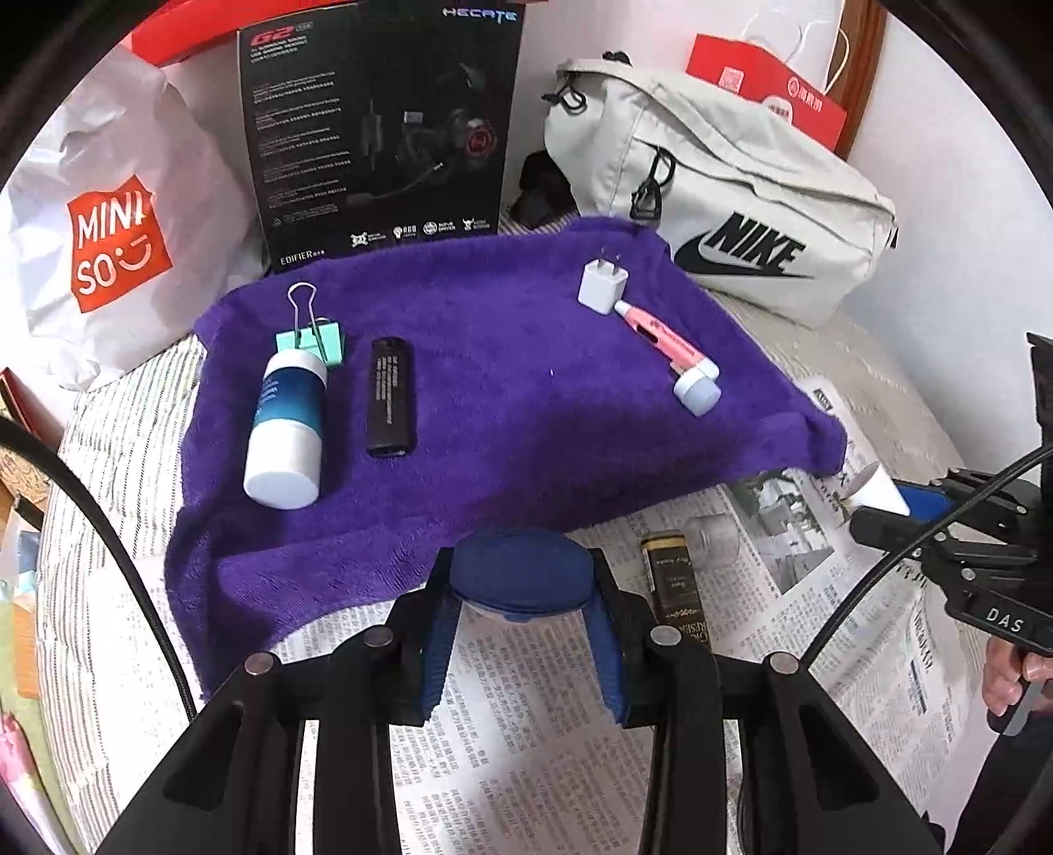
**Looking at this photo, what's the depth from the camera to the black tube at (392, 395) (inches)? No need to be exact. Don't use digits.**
Eight inches.

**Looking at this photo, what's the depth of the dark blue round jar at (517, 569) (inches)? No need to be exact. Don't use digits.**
Four inches.

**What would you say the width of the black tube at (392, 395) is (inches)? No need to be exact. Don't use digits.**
One inch.

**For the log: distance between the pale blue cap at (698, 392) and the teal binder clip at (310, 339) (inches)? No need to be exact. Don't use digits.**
Nine inches.

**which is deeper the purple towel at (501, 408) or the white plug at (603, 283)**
The white plug.

